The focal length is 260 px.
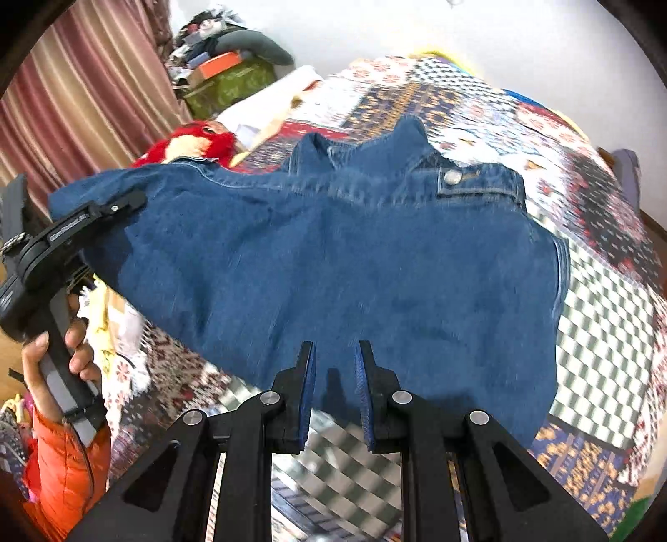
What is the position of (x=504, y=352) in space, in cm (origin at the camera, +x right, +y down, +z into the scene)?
(10.2, 4.3, 12.7)

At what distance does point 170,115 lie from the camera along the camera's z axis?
1126 mm

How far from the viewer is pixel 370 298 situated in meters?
0.156

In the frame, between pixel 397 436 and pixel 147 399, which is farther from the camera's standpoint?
pixel 147 399

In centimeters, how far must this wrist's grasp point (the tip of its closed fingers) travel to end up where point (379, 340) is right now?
2.7

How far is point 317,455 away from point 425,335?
4.57 inches

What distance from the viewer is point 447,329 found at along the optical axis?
140 mm

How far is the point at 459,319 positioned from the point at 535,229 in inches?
3.86

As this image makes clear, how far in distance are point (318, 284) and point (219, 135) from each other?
0.570m

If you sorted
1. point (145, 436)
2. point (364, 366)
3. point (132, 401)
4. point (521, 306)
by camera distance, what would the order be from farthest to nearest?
point (132, 401), point (145, 436), point (521, 306), point (364, 366)

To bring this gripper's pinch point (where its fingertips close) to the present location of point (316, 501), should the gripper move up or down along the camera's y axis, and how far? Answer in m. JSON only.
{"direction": "down", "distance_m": 0.121}

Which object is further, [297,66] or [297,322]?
[297,66]

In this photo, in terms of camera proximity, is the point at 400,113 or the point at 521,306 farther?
the point at 400,113

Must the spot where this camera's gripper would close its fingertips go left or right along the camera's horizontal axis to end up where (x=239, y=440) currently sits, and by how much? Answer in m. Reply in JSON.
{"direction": "left", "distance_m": 0.028}

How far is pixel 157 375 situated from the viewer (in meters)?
0.283

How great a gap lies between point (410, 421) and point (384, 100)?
525 millimetres

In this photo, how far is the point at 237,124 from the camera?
0.569 meters

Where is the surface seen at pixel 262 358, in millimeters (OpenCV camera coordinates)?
(-46, 48, 150)

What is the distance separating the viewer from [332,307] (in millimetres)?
157

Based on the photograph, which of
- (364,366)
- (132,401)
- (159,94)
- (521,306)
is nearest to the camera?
(364,366)

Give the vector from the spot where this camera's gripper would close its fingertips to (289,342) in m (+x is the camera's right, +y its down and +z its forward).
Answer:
(-0.030, 0.000, 0.021)

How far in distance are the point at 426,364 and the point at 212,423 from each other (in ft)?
0.364

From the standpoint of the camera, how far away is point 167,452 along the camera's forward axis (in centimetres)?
4.8

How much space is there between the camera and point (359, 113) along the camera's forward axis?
414 millimetres

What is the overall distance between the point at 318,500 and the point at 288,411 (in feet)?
0.424

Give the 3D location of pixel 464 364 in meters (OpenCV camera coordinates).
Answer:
(0.074, 0.048, 0.130)

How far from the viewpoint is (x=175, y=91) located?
1.052 m
